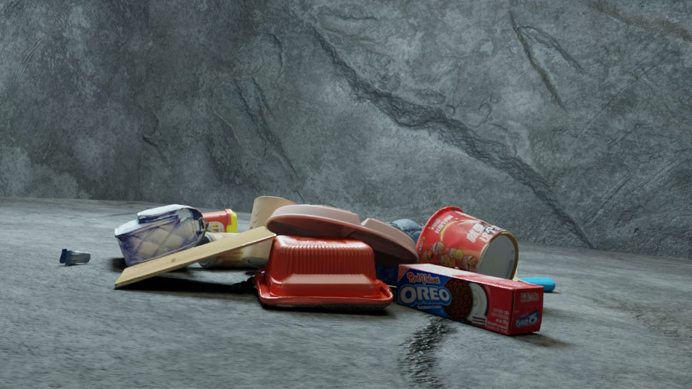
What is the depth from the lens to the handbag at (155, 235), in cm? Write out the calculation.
Opposite edges: (118, 243), (203, 217)
Real span parallel to the image plane ≈ 14.3 cm
Span in pixels = sqrt((203 - 118)^2 + (243 - 217)^2) = 89 px
Focal length ≈ 680 px
Depth = focal length * real span / span in pixels = 680 * 14.3 / 89 = 109.3 cm
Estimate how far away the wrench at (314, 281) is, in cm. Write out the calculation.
Opposite edges: (257, 281), (389, 289)
Real span parallel to the image plane ≈ 19.6 cm
Span in pixels = sqrt((389 - 257)^2 + (289 - 281)^2) = 132 px
Depth = focal length * real span / span in pixels = 680 * 19.6 / 132 = 101.0 cm
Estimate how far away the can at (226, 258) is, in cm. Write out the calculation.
Opposite edges: (199, 262), (243, 262)
Real span parallel to the image plane ≈ 7.4 cm
Span in pixels = 243 - 199 = 44 px
Depth = focal length * real span / span in pixels = 680 * 7.4 / 44 = 114.4 cm
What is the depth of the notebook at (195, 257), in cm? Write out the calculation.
Opposite edges: (114, 283), (272, 232)
Real span parallel to the image plane ≈ 22.5 cm
Span in pixels = sqrt((272 - 114)^2 + (283 - 232)^2) = 166 px
Depth = focal length * real span / span in pixels = 680 * 22.5 / 166 = 92.2 cm
